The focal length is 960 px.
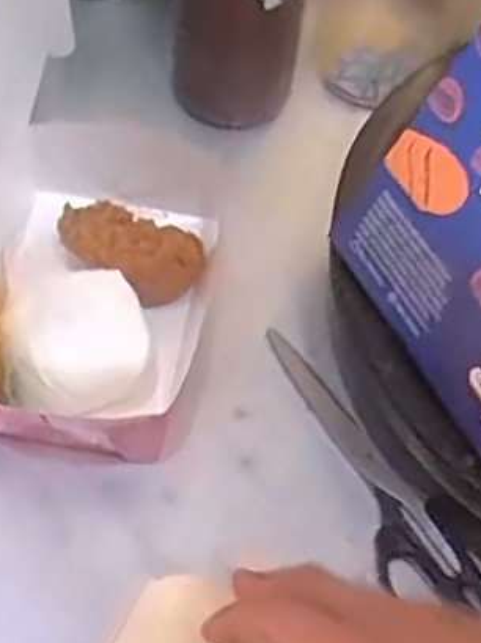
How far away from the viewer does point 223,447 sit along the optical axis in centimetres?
53.0

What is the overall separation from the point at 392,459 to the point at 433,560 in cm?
5.7

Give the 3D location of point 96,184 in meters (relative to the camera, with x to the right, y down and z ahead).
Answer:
(-0.091, -0.086, 0.605)

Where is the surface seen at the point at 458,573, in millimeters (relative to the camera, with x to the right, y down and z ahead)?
(110, 127, 493)

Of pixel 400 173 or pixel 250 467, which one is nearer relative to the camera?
pixel 400 173

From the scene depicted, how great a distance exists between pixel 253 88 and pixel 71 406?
0.825 ft

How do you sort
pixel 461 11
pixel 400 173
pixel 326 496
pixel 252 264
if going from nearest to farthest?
1. pixel 400 173
2. pixel 326 496
3. pixel 252 264
4. pixel 461 11

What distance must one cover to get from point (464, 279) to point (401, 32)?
0.327m

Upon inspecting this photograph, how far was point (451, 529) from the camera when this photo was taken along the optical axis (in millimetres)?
511

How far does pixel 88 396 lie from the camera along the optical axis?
50.0 cm

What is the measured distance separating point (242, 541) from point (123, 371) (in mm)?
109

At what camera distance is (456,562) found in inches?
19.53

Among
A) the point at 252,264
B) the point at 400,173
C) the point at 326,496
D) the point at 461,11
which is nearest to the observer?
the point at 400,173

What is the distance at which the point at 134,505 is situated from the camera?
1.661ft

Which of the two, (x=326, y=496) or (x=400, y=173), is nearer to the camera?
(x=400, y=173)

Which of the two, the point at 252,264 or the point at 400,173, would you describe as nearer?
the point at 400,173

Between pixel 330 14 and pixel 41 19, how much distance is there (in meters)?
0.265

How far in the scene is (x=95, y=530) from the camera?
494 mm

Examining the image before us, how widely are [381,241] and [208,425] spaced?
142 mm

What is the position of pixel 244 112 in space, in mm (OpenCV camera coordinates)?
(2, -138, 639)

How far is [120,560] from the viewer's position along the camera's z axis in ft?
1.609

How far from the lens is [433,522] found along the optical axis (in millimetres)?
509

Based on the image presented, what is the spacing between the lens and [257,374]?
1.812 ft
